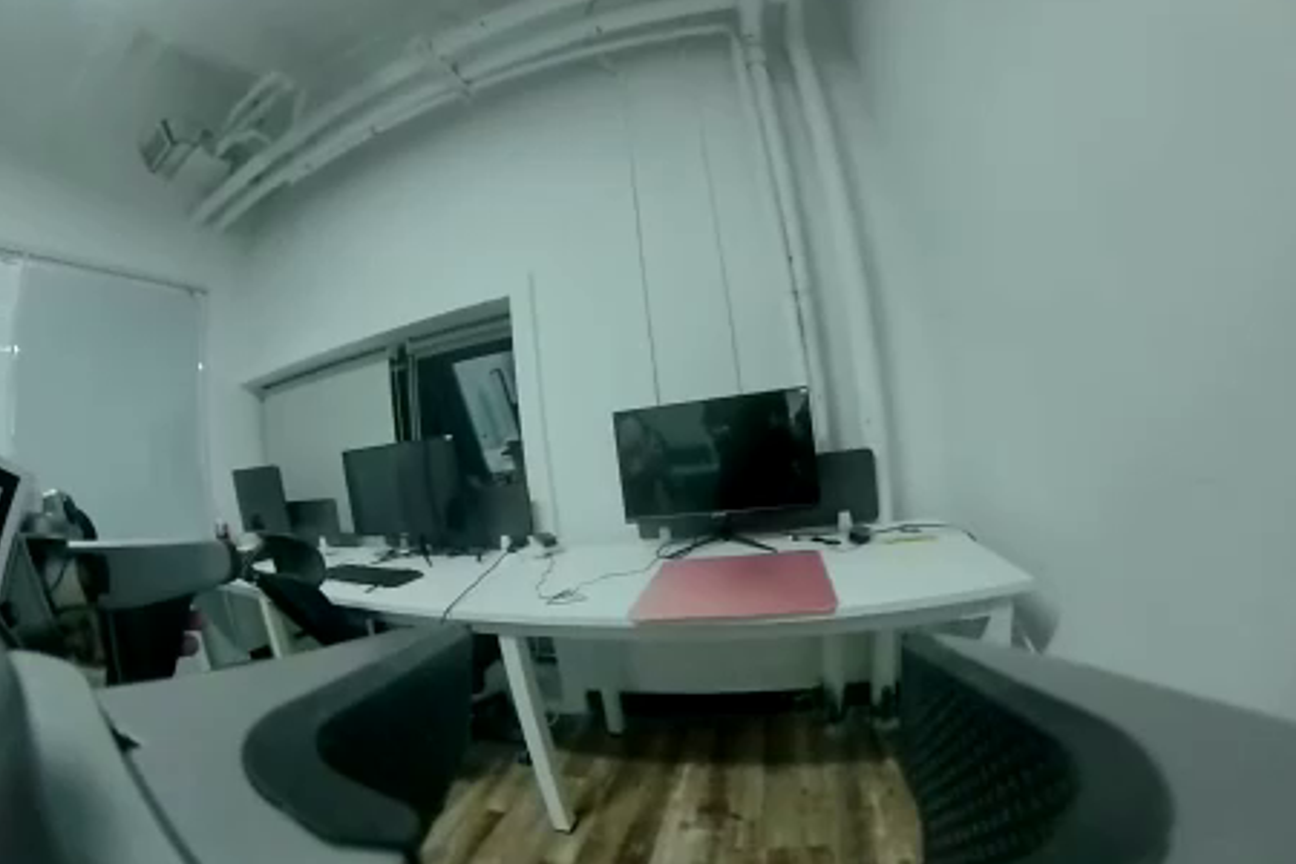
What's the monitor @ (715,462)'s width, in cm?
about 35.8 centimeters
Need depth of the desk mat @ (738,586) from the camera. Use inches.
about 39.6 inches
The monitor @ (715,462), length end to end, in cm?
about 60.9 centimeters
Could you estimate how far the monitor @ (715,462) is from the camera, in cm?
about 134.0 centimeters
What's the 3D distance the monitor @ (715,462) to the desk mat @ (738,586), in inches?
about 17.1 inches
